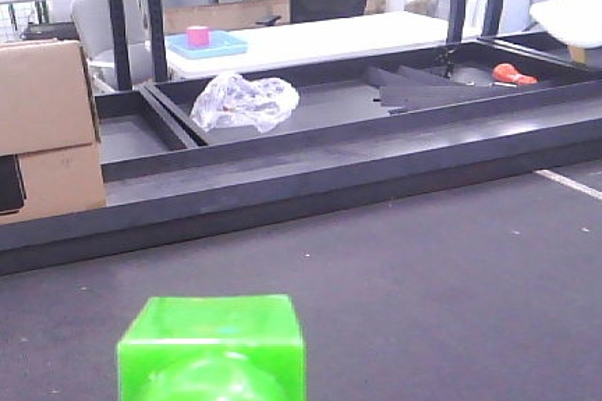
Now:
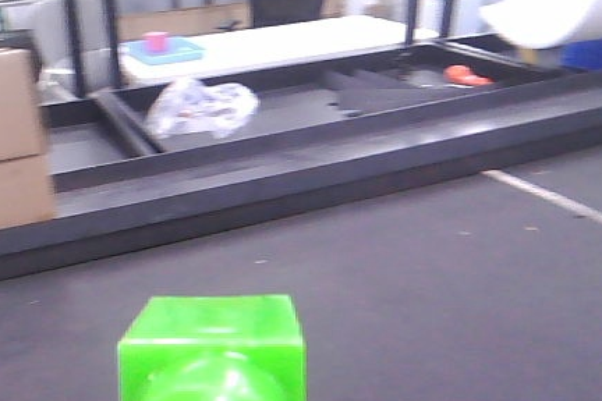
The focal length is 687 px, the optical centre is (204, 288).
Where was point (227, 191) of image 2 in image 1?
[274, 184]
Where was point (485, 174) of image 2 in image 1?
[537, 173]
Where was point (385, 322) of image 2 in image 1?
[433, 317]
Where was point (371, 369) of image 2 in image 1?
[419, 364]
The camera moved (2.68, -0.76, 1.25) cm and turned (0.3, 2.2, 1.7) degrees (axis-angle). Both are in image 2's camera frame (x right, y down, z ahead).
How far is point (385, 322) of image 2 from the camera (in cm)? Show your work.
In image 1: (433, 317)
Lens distortion: small
With the camera's turn undone = (433, 317) rotated by (-0.3, -2.2, -1.7) degrees = (405, 314)
Parallax in x = 405 − 385 = 20 px
Pixels from centre = 405 − 204 = 201 px
Depth = (focal length × move right − pixels from centre × move ahead) ÷ parallax = (687 × 2.68 − 201 × 1.25) ÷ 20 = (1841.16 − 251.25) ÷ 20 = 1589.91 ÷ 20 = 79.5 cm
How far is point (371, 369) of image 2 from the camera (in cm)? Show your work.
In image 1: (419, 364)
Lens distortion: small
With the camera's turn undone = (419, 364) rotated by (-0.3, -2.2, -1.7) degrees = (393, 361)
Parallax in x = 393 − 371 = 22 px
Pixels from centre = 393 − 204 = 189 px
Depth = (focal length × move right − pixels from centre × move ahead) ÷ parallax = (687 × 2.68 − 189 × 1.25) ÷ 22 = (1841.16 − 236.25) ÷ 22 = 1604.91 ÷ 22 = 73.0 cm
